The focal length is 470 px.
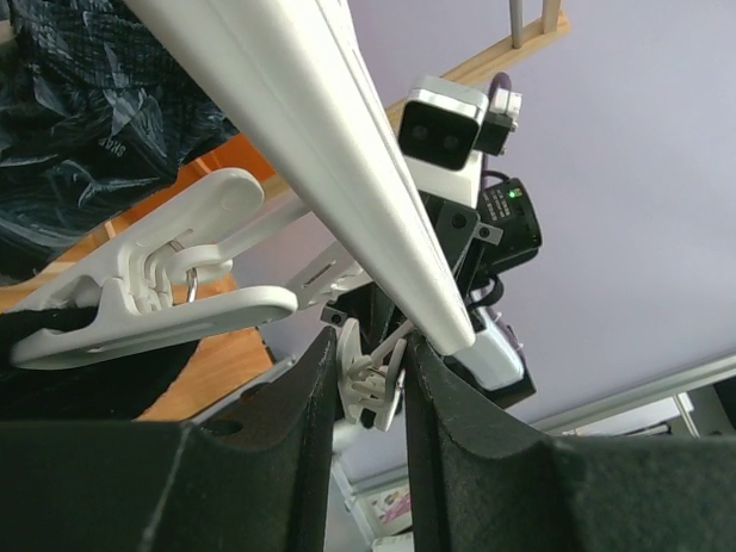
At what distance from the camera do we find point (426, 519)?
0.283ft

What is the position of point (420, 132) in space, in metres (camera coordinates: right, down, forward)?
(0.028, -0.076, 0.247)

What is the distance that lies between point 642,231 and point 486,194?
51.0 centimetres

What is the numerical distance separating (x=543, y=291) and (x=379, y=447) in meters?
0.424

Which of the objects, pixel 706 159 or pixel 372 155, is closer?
pixel 372 155

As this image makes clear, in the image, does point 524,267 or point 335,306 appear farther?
point 524,267

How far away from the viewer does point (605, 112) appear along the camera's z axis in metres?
0.698

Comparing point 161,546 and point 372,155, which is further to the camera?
point 372,155

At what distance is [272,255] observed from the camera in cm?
87.6

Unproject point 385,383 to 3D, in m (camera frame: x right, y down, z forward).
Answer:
(0.006, 0.035, 0.151)

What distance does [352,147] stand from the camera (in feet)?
0.279

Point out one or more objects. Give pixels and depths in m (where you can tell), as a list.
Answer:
- small white clip (372, 380): 0.153 m
- hanger bar (307, 124)

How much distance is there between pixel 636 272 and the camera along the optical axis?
717 mm

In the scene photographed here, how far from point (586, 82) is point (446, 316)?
2.337ft

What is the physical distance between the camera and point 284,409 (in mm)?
84

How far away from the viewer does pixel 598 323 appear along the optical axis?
74.5 cm

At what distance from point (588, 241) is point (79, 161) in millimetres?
692

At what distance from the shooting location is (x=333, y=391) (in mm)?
122
